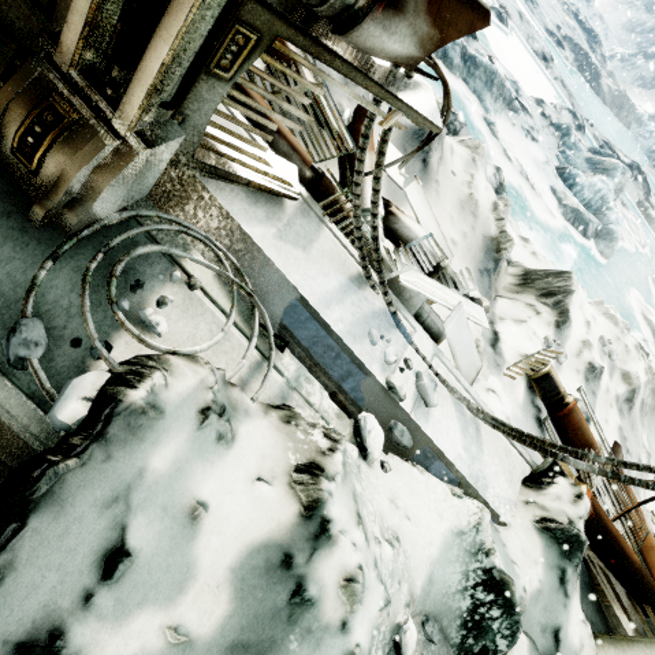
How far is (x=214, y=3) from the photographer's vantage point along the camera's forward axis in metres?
1.10

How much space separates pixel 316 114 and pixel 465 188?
99.3 inches

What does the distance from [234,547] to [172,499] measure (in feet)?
0.83

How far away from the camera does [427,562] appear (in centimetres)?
204

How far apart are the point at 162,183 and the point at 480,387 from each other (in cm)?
271

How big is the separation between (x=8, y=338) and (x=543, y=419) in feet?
11.2

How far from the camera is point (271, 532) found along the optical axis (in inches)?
59.8

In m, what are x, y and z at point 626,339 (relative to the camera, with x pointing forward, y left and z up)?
(5.20, -3.62, -0.13)

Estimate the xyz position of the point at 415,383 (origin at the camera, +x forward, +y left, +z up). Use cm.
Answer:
(253, -51, -31)

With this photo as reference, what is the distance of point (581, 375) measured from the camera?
14.6 feet

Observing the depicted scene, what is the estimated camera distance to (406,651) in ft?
6.07

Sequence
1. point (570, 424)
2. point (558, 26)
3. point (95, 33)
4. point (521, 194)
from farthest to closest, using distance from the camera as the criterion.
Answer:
point (558, 26), point (521, 194), point (570, 424), point (95, 33)

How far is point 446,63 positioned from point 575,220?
489 cm

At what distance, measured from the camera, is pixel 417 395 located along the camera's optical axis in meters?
2.51

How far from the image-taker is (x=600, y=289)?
1098 centimetres

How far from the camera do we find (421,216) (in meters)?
3.46

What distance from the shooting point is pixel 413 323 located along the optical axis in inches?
108

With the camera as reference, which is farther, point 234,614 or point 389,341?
point 389,341

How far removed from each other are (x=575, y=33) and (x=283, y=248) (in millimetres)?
42896

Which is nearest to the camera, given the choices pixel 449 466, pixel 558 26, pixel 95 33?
pixel 95 33

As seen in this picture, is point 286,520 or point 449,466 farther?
point 449,466

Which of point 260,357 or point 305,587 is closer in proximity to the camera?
point 305,587

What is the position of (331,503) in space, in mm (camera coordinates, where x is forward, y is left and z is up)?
(1577, -18, -600)
